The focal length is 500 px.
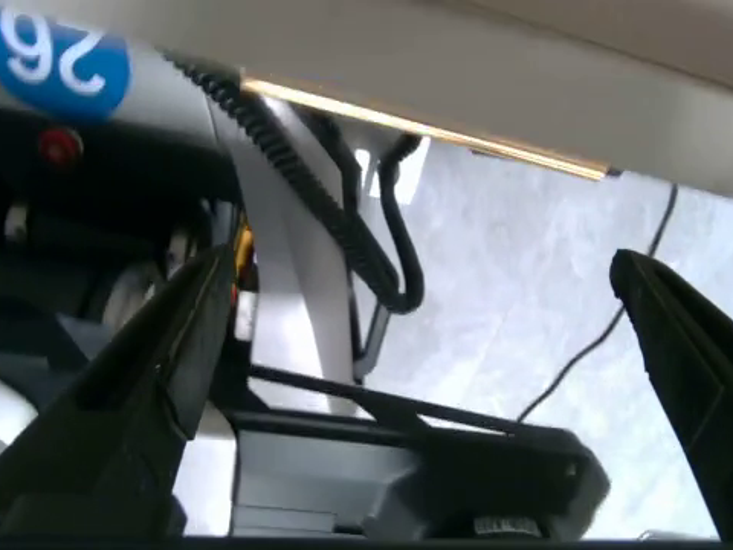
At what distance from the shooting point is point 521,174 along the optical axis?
27.17 inches

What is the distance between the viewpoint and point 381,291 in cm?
50.4

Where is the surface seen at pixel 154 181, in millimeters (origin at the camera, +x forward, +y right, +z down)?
(430, -179, -80)

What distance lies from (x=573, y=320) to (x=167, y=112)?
0.73m

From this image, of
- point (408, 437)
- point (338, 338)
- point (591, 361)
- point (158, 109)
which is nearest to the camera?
point (408, 437)

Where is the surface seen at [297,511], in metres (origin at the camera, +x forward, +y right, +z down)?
(0.292, -0.040, 0.137)

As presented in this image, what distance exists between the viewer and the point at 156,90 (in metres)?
0.37

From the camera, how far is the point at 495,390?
3.247ft

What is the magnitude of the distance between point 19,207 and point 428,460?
0.41 meters

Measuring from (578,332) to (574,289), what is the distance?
10.7 centimetres

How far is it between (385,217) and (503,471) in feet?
1.45

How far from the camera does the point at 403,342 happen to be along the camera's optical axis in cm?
89.5

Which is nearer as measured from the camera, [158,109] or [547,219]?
[158,109]

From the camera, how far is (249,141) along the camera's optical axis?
0.39 metres

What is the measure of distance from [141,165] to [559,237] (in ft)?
1.93

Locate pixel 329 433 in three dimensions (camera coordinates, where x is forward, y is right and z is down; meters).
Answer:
(0.269, -0.020, 0.085)

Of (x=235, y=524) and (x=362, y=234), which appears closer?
(x=235, y=524)

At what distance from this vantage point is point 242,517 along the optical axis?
0.29 m

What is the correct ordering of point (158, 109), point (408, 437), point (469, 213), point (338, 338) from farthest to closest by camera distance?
1. point (469, 213)
2. point (338, 338)
3. point (158, 109)
4. point (408, 437)

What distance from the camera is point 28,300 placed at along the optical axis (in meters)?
0.31

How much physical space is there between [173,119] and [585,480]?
0.38 metres

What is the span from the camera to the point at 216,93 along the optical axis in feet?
1.18

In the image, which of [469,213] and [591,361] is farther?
[591,361]
